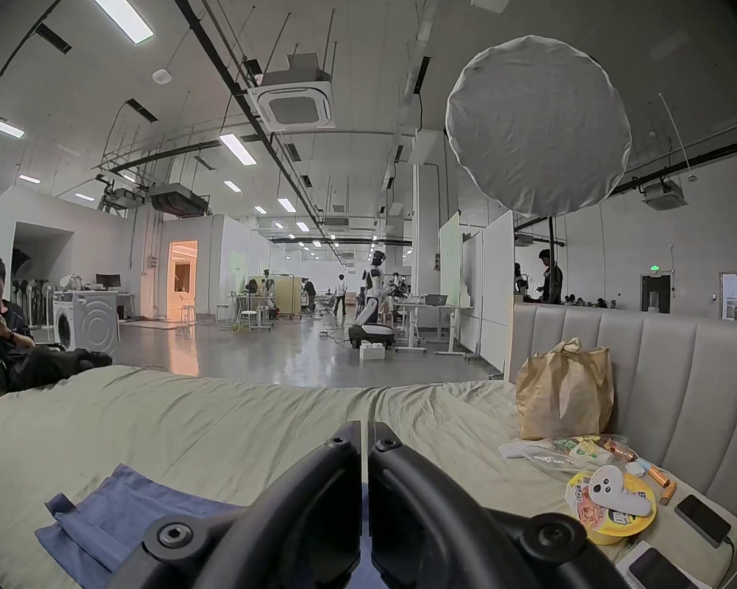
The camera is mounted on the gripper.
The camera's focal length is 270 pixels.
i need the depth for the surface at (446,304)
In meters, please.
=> 3.922 meters
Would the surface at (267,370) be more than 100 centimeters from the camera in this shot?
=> Yes
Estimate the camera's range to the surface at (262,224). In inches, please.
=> 295.4 inches
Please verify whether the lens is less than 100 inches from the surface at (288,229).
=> No
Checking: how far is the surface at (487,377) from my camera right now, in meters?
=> 2.709 meters
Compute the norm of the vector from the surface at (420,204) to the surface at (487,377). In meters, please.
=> 4.510 meters
